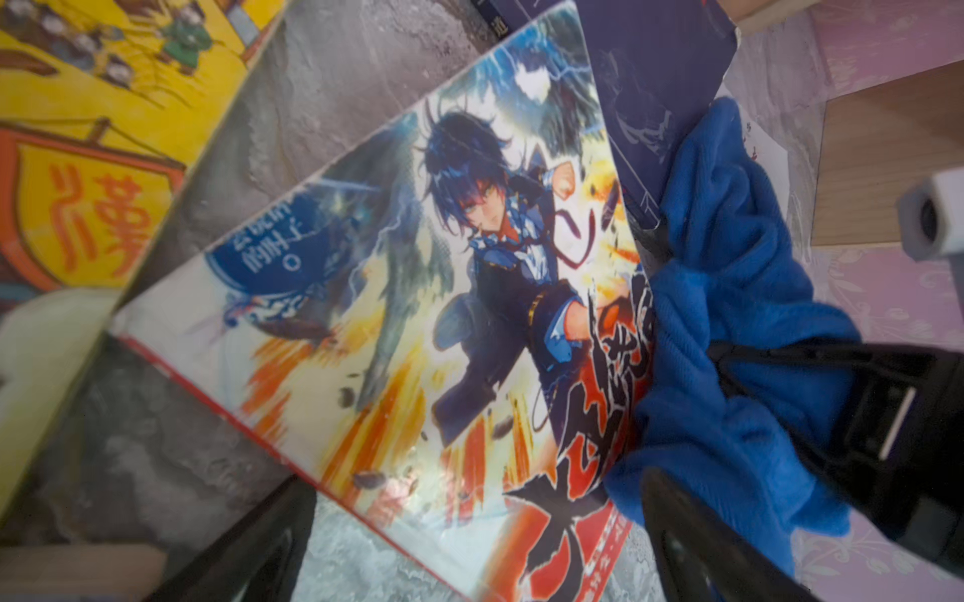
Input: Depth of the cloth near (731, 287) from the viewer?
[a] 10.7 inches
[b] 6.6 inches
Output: [b] 6.6 inches
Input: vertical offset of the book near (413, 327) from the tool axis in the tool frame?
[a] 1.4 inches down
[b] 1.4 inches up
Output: [b] 1.4 inches up
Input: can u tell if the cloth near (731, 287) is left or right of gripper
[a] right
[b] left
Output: [a] right
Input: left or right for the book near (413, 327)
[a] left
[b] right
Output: [a] left
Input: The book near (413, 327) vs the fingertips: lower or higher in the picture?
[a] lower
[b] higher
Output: [b] higher
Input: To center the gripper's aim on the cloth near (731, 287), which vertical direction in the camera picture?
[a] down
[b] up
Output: [b] up
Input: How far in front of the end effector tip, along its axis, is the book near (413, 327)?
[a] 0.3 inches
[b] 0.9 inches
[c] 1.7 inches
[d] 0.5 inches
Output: [b] 0.9 inches
